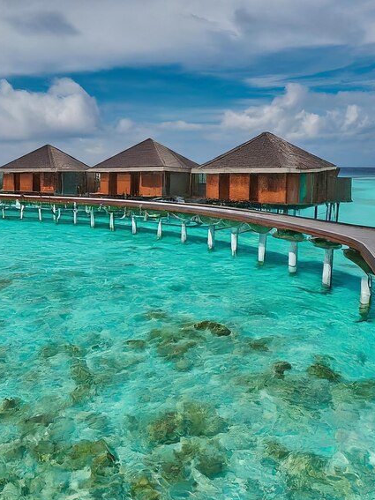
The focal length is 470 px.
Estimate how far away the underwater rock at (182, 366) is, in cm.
910.9
